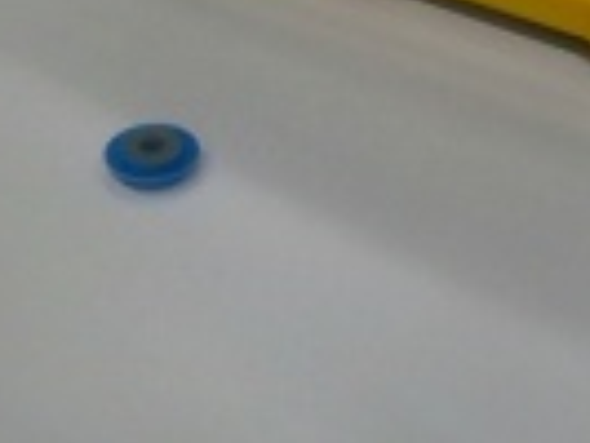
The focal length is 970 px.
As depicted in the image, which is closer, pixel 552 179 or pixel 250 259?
pixel 250 259

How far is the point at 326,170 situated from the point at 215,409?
0.096 metres

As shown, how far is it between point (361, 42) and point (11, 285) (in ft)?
0.538

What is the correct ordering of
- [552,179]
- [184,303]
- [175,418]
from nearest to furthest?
[175,418], [184,303], [552,179]

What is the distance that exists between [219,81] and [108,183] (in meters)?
0.065

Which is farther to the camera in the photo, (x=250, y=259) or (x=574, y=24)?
(x=574, y=24)

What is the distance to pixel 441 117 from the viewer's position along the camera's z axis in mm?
318

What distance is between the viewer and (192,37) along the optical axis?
1.170ft

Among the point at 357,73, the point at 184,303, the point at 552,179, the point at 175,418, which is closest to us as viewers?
the point at 175,418

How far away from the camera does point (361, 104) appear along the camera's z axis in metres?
0.323

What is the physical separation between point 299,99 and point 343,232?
6.8 centimetres

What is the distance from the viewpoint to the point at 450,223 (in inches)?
10.95

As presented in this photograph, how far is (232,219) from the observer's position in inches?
10.95

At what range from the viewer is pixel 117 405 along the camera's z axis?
0.745ft

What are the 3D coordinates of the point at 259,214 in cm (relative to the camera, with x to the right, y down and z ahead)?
(-1.0, -0.2, 27.9)

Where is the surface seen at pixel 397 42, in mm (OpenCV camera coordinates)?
(37, -66, 355)

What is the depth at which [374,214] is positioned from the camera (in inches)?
11.02

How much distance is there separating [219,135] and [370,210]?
0.059 m

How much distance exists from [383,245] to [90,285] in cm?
8.1

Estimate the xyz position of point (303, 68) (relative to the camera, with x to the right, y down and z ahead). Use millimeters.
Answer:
(3, -54, 341)

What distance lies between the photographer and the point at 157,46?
351mm

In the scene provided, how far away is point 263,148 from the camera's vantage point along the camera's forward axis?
304 mm

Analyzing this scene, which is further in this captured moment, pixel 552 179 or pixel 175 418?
pixel 552 179
